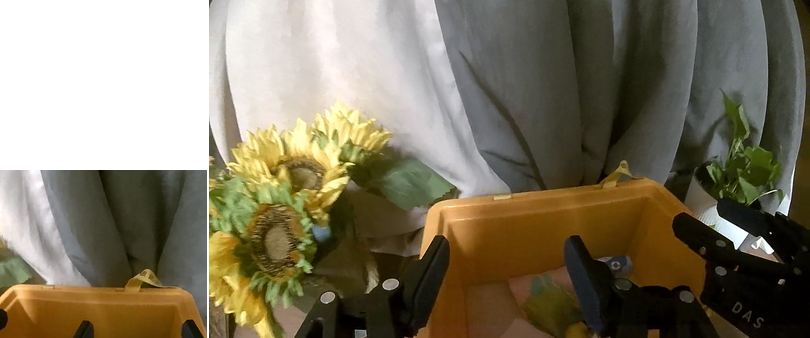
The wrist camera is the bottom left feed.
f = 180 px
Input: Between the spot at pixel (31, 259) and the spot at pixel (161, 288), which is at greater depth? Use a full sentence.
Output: Given the spot at pixel (31, 259) and the spot at pixel (161, 288), the farther one from the lens is the spot at pixel (31, 259).
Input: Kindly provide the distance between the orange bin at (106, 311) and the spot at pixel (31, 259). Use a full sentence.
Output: A straight line from the orange bin at (106, 311) to the spot at pixel (31, 259) would be 18.1 cm long.
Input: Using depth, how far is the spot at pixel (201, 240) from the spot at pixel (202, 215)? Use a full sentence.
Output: The direct distance between the spot at pixel (201, 240) and the spot at pixel (202, 215) works out to 3.5 cm.
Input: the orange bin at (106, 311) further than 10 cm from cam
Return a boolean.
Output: true
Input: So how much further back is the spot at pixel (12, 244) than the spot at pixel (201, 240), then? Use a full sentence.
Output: Taking the spot at pixel (201, 240) as the reference, the spot at pixel (12, 244) is farther away by 11.1 cm.
